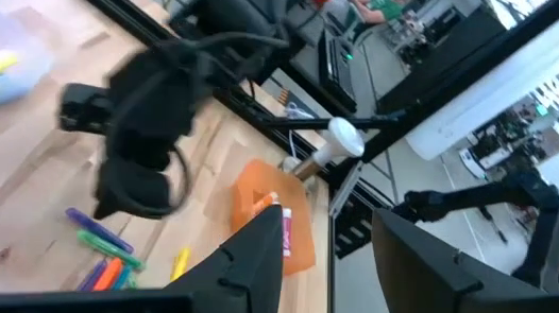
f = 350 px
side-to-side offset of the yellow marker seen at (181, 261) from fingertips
6.8 inches left, roughly.

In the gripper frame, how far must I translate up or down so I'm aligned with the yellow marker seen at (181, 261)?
I'd say 9.1 inches down.

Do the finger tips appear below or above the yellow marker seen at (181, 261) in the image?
The finger tips appear above the yellow marker seen at (181, 261) in the image.

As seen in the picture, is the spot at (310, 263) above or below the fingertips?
The spot at (310, 263) appears below the fingertips in the picture.

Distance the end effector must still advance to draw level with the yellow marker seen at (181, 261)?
11.7 inches ahead.

